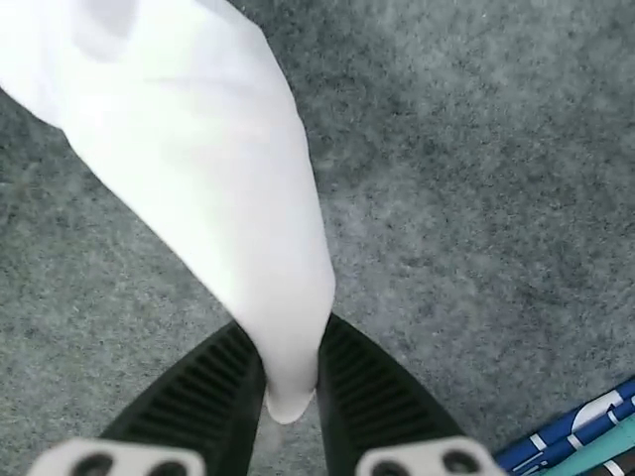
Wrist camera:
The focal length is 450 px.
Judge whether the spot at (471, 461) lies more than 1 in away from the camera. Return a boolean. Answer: true
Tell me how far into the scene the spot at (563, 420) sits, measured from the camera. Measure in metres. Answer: Maybe 0.247 m.
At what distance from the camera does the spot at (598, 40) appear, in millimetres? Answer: Approximately 182 mm.
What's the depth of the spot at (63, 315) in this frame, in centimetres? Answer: The depth is 21.8 cm.
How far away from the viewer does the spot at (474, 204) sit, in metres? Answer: Looks like 0.205 m.
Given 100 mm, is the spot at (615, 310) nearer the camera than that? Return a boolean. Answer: false
